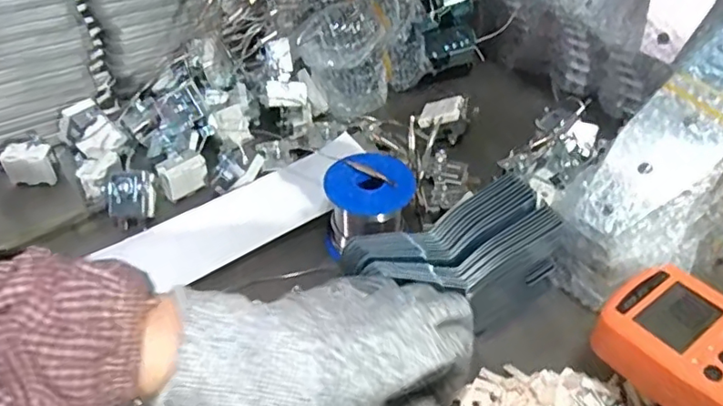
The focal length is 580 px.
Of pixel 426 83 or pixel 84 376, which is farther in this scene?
pixel 426 83

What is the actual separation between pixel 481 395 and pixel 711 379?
120 millimetres

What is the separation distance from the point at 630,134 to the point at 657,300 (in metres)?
0.111

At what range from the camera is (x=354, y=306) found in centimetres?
30.0

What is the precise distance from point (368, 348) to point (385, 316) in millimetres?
21

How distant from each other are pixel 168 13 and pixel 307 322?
1.201ft

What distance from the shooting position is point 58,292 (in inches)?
9.68

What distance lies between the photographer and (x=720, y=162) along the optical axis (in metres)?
0.337

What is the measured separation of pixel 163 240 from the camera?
1.398ft

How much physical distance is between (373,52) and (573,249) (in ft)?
0.908

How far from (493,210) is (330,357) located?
16.1 centimetres

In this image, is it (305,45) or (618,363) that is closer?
(618,363)

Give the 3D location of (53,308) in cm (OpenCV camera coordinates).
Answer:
(-12.9, 4.4, 24.3)

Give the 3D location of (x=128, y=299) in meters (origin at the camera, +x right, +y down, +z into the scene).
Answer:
(-0.103, 0.043, 0.256)

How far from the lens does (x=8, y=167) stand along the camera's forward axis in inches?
18.67

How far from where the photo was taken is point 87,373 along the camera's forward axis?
23.7 cm

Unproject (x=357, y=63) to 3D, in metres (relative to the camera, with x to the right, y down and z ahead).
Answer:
(-0.004, -0.133, 0.548)

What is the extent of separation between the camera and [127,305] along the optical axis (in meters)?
0.255

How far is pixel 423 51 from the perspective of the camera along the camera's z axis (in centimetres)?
58.1

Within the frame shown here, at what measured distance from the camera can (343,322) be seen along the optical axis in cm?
28.7

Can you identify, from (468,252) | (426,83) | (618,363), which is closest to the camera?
(618,363)

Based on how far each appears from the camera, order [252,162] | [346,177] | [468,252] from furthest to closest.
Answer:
1. [252,162]
2. [346,177]
3. [468,252]

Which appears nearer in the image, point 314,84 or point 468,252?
point 468,252
